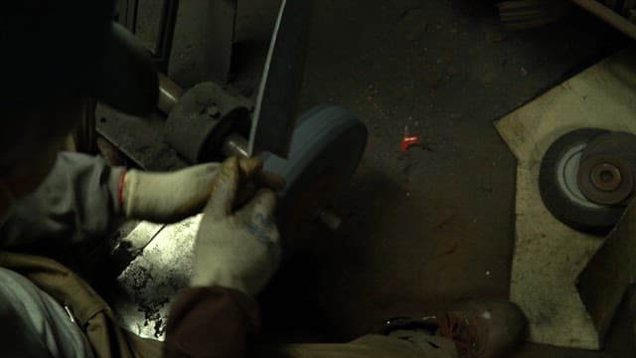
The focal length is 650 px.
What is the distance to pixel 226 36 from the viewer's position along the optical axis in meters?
2.25

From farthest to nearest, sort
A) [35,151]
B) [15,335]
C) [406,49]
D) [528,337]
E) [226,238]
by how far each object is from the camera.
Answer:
[406,49], [528,337], [226,238], [15,335], [35,151]

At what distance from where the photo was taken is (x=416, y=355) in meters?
1.68

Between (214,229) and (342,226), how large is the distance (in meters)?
0.92

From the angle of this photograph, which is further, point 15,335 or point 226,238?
point 226,238

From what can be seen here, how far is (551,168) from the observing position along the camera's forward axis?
7.16ft

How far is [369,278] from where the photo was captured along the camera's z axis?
2180 mm

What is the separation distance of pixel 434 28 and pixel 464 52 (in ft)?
0.48

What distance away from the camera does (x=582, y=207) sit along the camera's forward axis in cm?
210

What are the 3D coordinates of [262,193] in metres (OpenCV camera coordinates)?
(-0.12, 0.03, 1.45)

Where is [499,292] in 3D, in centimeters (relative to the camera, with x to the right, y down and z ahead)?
(60, 37, 215)

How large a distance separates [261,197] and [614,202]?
3.98 feet

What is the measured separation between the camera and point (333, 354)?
1.53m

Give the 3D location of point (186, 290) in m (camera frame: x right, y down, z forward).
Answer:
(-0.26, 0.22, 1.29)

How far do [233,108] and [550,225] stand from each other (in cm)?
114

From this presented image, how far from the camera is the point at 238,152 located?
174 centimetres

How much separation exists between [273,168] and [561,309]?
106 centimetres

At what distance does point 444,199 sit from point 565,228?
1.34 ft

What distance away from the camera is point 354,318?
212 centimetres

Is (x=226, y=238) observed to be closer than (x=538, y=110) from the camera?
Yes

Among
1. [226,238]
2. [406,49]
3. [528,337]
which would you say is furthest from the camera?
[406,49]

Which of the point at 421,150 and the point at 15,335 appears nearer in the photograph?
the point at 15,335

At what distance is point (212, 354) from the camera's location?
3.97ft
